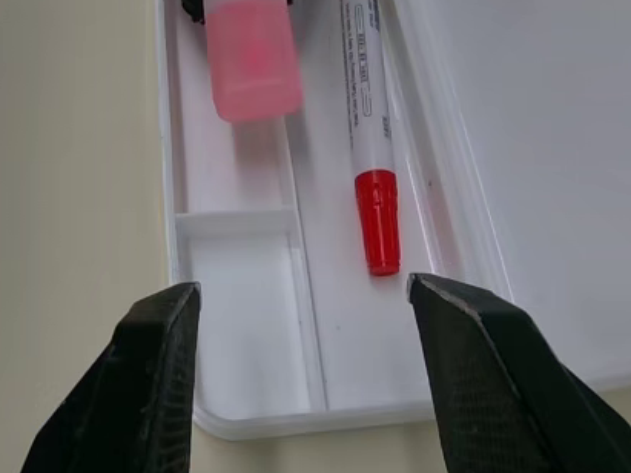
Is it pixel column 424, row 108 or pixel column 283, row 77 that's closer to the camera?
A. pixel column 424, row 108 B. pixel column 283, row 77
B.

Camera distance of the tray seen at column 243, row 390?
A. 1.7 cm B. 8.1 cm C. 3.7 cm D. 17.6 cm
D.

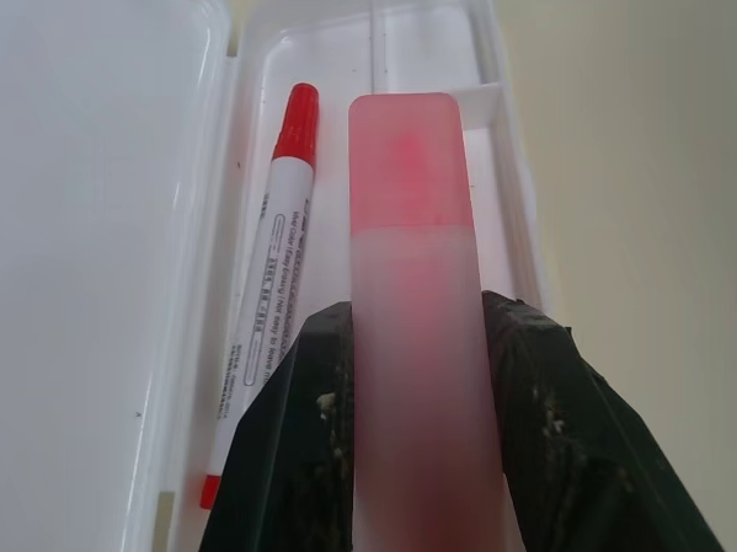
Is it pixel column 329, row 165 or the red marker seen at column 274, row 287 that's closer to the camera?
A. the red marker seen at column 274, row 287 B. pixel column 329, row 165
A.

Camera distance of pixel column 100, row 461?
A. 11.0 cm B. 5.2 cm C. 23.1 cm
A.

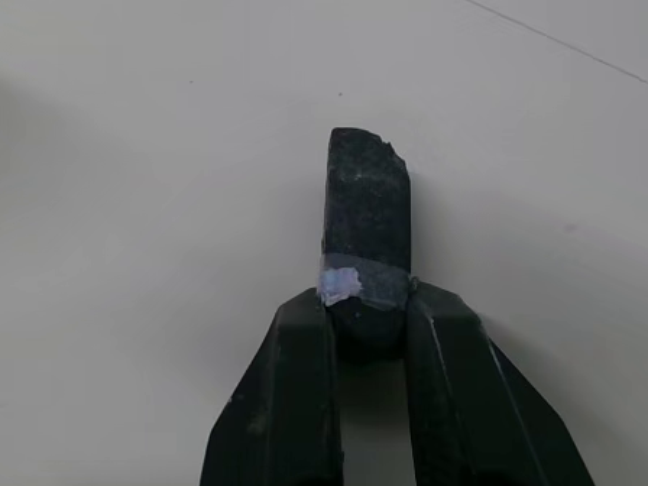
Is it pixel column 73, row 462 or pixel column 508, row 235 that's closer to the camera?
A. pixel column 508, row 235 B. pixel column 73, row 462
B.

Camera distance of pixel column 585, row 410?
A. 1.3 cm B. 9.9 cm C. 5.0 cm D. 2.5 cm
B.

